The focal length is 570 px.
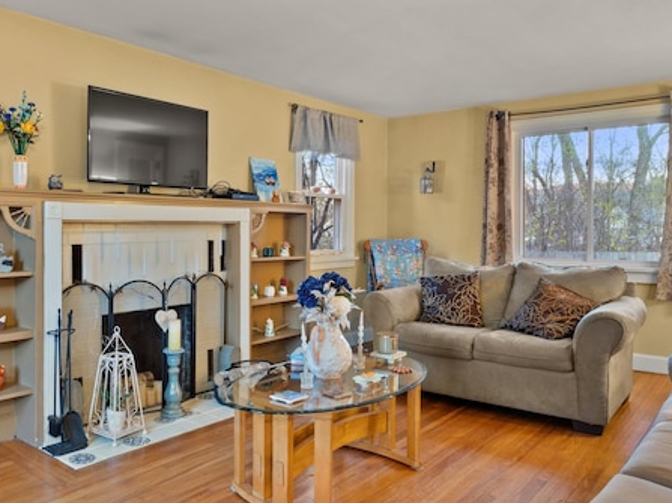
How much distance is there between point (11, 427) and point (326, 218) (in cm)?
339

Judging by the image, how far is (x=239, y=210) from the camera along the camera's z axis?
402cm

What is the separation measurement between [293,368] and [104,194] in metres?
1.50

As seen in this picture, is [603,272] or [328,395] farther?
[603,272]

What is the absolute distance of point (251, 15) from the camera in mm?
3192

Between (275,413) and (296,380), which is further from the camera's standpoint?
(296,380)

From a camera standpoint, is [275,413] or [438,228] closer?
[275,413]

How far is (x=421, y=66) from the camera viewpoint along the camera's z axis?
14.2 feet

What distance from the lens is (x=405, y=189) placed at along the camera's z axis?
6.26m

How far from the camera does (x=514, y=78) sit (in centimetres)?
473

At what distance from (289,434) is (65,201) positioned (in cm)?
177

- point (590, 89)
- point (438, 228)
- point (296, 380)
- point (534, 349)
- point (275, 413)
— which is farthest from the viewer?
point (438, 228)

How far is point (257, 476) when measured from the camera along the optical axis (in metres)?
2.46

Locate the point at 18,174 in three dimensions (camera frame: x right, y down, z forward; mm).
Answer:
(-1690, -409, 2898)

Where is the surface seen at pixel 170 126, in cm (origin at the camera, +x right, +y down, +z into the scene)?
(-111, -84, 375)

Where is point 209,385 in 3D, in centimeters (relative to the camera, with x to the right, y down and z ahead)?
(-89, 94, 396)

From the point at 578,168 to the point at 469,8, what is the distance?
8.99 feet

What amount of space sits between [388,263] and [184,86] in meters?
2.72

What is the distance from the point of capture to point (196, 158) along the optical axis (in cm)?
394

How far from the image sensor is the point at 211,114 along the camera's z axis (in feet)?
13.9

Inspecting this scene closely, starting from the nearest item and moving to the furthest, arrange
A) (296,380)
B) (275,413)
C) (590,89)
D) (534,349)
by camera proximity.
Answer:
1. (275,413)
2. (296,380)
3. (534,349)
4. (590,89)

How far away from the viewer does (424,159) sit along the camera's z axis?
20.1 ft

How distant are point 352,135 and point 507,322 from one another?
246 cm
